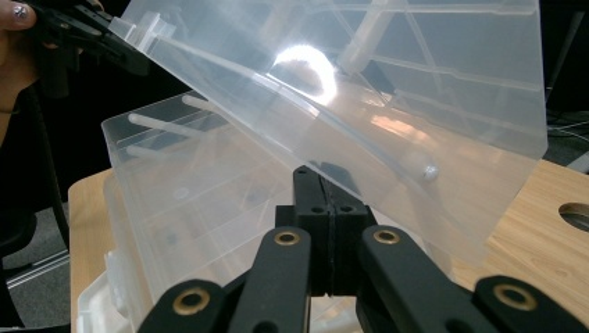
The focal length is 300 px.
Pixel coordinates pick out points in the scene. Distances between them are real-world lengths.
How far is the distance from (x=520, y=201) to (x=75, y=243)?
57.3cm

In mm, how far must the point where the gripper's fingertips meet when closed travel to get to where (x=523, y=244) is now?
319

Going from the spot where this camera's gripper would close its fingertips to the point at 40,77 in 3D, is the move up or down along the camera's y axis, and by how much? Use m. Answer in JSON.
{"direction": "up", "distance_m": 0.101}

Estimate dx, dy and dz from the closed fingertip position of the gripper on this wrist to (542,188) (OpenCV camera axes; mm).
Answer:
(307, 21, 269)

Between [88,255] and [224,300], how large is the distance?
1.375 feet

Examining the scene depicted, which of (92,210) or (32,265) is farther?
(32,265)

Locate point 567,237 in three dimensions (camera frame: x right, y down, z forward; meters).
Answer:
(0.290, 0.076, 0.318)

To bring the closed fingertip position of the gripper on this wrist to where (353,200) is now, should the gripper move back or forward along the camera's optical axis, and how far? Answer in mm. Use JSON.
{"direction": "back", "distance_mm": 24}

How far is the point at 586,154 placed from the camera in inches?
52.93

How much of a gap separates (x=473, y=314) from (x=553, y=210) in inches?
16.11

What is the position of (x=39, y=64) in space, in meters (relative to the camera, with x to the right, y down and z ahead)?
(-0.259, -0.104, 0.306)

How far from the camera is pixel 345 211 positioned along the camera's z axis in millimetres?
84

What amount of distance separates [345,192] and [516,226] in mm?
343

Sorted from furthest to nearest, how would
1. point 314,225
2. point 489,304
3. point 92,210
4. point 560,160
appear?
point 560,160, point 92,210, point 314,225, point 489,304

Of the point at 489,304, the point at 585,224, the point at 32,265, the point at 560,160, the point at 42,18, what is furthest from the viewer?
the point at 560,160

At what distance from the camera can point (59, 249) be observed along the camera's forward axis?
1.254m

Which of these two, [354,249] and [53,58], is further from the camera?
[53,58]

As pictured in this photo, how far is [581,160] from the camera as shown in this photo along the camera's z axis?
132.2 centimetres

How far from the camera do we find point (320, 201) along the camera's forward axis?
8.6cm

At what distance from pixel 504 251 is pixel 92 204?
55.6 centimetres

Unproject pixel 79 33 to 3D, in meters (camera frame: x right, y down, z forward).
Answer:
(-0.197, -0.122, 0.276)

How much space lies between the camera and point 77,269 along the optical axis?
36.4 cm

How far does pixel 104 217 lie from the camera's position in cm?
43.8

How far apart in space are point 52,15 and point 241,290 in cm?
33.2

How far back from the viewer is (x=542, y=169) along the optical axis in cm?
40.7

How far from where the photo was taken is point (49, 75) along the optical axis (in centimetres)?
30.9
